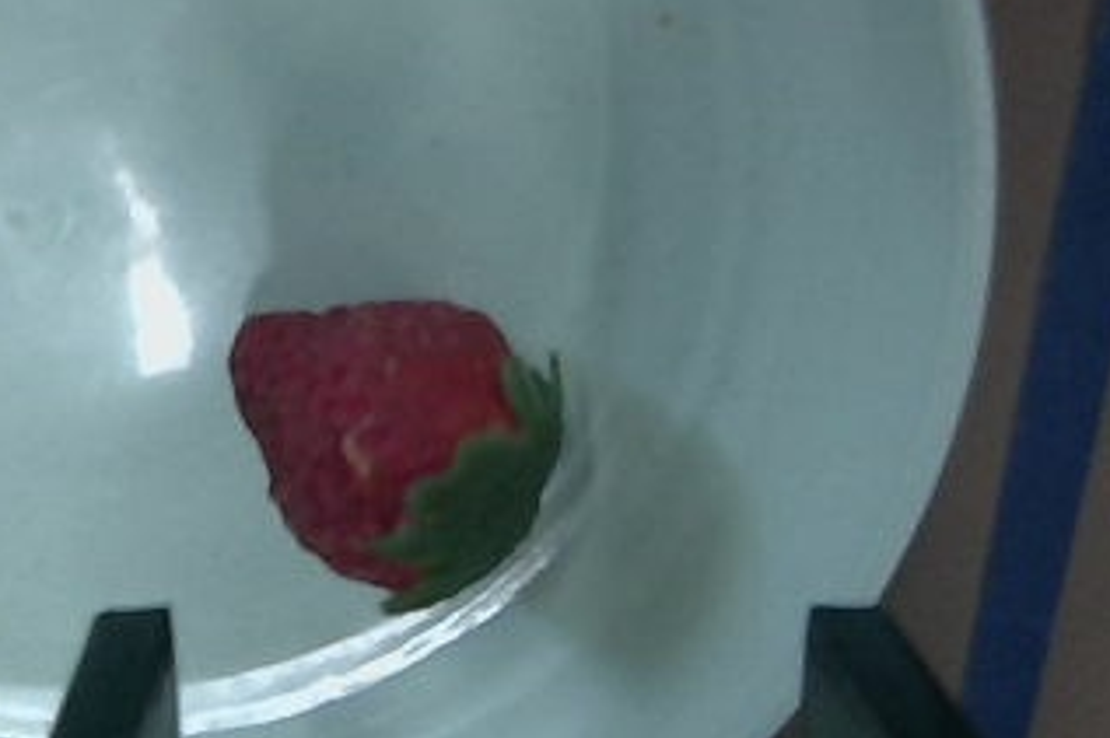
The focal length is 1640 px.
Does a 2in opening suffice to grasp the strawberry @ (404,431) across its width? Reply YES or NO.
YES
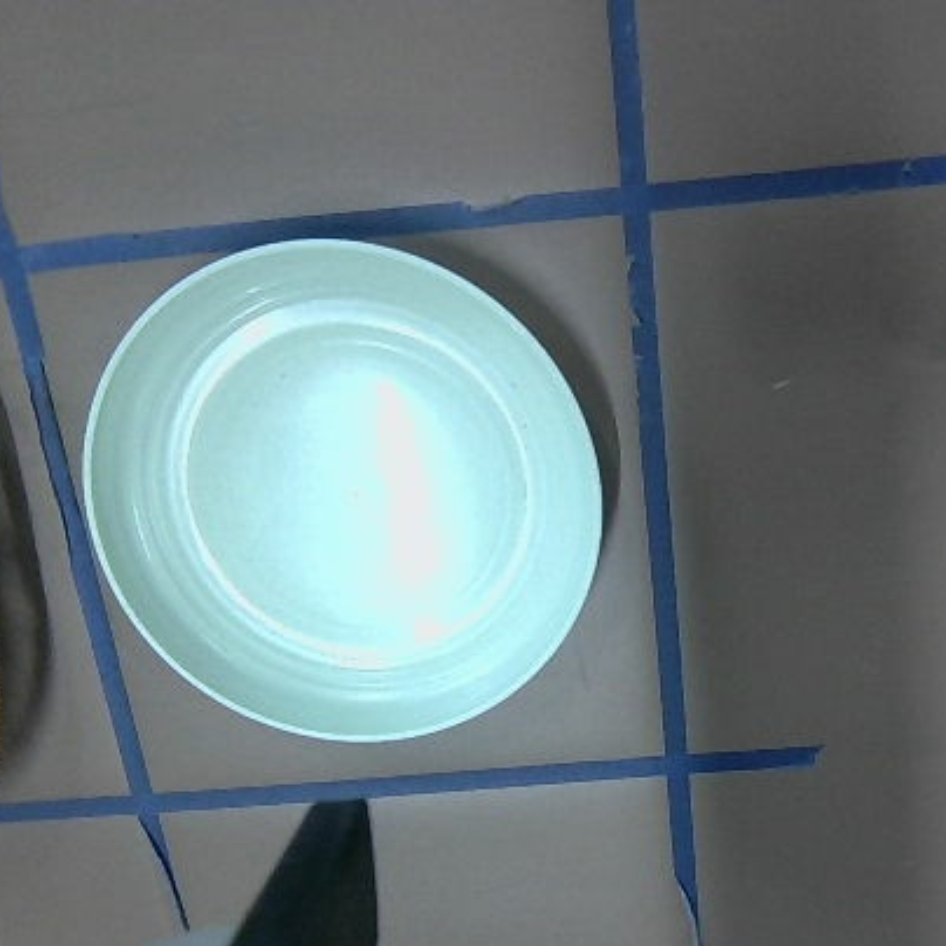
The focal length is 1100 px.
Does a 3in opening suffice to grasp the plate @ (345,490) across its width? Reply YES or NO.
NO
